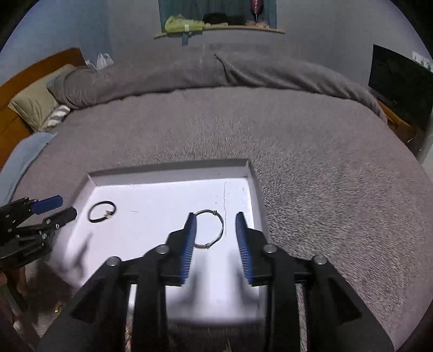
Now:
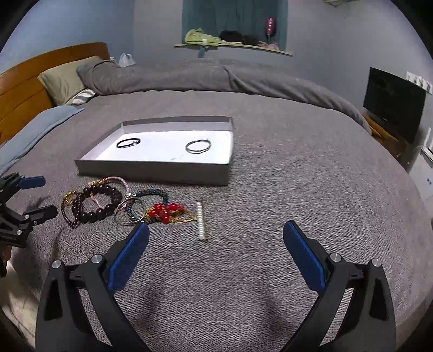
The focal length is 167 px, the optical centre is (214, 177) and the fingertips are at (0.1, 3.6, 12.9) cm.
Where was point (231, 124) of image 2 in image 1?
[248, 168]
